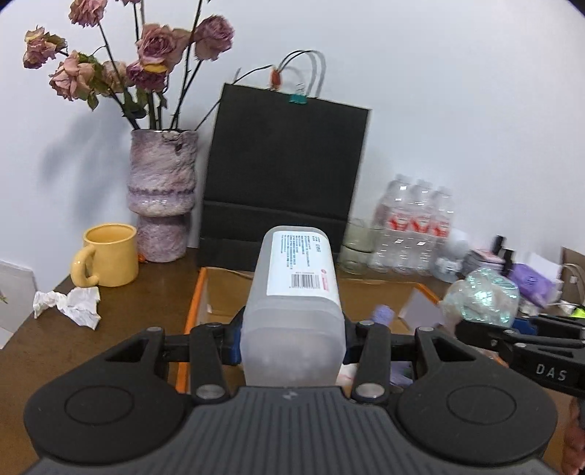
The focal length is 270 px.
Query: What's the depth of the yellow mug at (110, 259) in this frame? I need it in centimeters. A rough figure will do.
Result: 35 cm
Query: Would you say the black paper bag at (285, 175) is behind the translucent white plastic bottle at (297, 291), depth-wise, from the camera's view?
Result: Yes
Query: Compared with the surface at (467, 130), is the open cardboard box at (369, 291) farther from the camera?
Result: No
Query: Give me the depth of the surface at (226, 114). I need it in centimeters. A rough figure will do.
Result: 39 cm
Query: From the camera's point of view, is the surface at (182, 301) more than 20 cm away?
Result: Yes
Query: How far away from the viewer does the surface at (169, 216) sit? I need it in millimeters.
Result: 440 mm
